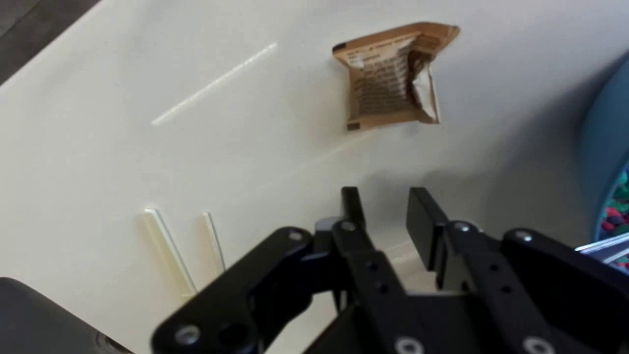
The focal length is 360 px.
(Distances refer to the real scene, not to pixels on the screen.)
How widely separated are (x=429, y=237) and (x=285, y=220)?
4.54 inches

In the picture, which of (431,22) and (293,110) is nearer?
(431,22)

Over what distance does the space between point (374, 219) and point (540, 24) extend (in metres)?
0.137

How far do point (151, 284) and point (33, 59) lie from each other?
0.170 m

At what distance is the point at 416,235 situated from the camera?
0.520 ft

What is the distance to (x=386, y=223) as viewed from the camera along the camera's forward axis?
0.782 ft

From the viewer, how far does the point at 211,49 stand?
0.580ft

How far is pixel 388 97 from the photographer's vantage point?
18.4 centimetres

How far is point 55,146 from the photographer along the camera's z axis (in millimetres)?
208

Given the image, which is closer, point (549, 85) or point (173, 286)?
point (549, 85)

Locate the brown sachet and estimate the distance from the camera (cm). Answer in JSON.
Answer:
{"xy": [385, 81], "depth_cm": 18.1}

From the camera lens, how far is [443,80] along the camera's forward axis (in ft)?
0.603

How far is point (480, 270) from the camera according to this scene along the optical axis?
0.313 ft

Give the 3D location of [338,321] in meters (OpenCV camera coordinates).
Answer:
(0.005, 0.035, 0.087)

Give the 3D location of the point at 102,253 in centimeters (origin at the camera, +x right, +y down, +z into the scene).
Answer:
(-15.2, 5.4, 25.7)

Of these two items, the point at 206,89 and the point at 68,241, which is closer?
the point at 206,89

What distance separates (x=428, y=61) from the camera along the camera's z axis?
173 millimetres

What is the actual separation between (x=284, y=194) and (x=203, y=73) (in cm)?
8.5
